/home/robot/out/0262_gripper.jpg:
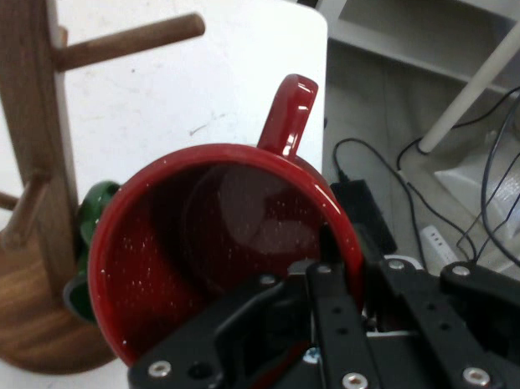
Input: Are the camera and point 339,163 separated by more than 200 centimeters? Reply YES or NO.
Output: NO.
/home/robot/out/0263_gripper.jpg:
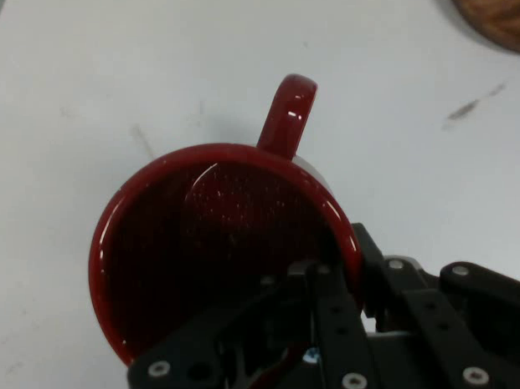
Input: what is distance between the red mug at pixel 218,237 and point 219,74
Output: 16.8 centimeters.
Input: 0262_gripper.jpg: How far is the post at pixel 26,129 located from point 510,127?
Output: 150.2 centimeters.
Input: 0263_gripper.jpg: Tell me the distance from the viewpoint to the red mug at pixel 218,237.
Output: 23.9 centimeters.
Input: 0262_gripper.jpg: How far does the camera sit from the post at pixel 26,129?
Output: 23.2 centimeters.
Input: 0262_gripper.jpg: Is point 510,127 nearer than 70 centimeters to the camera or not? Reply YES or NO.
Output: NO.
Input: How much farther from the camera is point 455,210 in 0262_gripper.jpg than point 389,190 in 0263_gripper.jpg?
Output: 94.9 centimeters.
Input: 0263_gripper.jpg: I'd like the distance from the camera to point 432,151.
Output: 33.8 centimeters.
